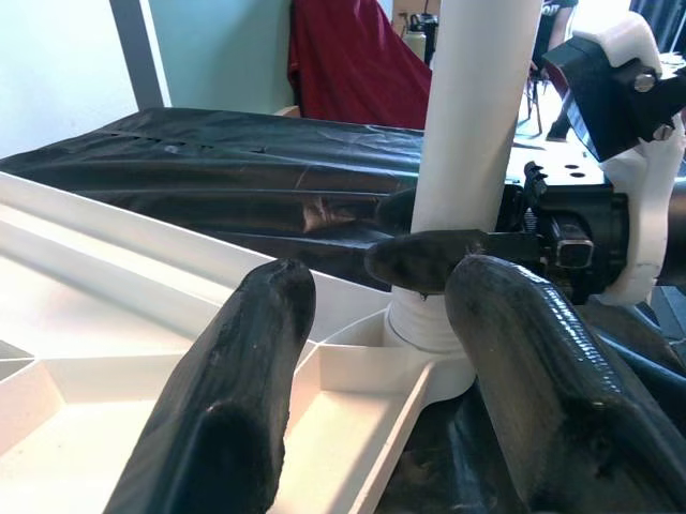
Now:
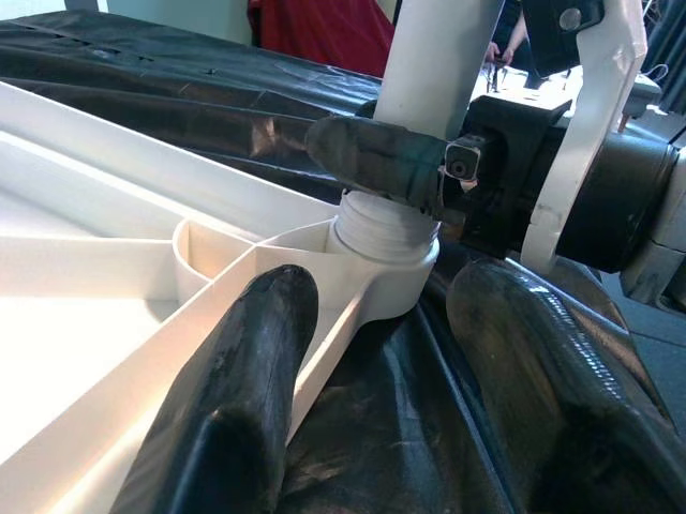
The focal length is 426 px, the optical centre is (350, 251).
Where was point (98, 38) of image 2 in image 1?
[166, 133]
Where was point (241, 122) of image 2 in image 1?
[293, 202]
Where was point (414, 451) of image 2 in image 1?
[474, 512]
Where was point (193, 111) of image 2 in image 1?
[251, 195]
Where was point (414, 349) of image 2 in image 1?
[467, 412]
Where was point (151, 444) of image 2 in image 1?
on the gripper
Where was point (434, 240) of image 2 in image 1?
hidden
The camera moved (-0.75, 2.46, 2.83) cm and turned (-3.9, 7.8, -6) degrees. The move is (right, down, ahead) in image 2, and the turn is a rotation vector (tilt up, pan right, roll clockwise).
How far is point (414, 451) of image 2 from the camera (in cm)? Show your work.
In image 1: (474, 512)
Lens distortion: small
Without the rotation = (474, 512) rotated by (3.9, -7.8, 6) degrees = (385, 476)
Shift in x = 385 - 414 = -29 px
Pixels from centre = 385 - 350 = 35 px
Depth = (focal length * move right - pixels from centre * move ahead) / shift = (426 * (-0.75) - 35 * 2.83) / (-29) = (-319.5 - 99.05) / (-29) = -418.55 / (-29) = 14.4 cm
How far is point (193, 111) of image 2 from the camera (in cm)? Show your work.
In image 1: (251, 195)
Lens distortion: small
Without the rotation = (251, 195) rotated by (3.9, -7.8, 6) degrees = (194, 148)
Shift in y = 148 - 111 = 37 px
Pixels from centre = 148 - 251 = -103 px
Depth = (focal length * move down - pixels from centre * move ahead) / shift = (426 * 2.46 - (-103) * 2.83) / 37 = (1047.96 - (-291.49)) / 37 = 1339.45 / 37 = 36.2 cm
